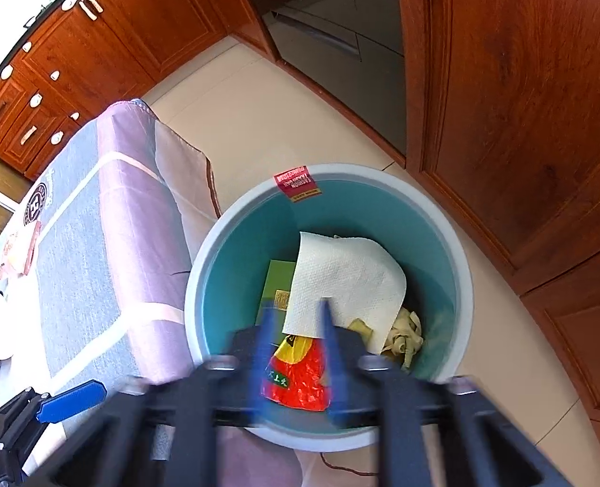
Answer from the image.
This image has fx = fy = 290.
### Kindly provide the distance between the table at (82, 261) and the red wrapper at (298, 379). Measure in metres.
0.246 metres.

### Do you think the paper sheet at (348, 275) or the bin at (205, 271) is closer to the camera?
The bin.

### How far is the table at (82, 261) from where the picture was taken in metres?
0.233 metres.

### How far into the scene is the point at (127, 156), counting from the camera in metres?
0.307 metres.

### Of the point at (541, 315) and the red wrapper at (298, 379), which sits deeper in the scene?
The point at (541, 315).

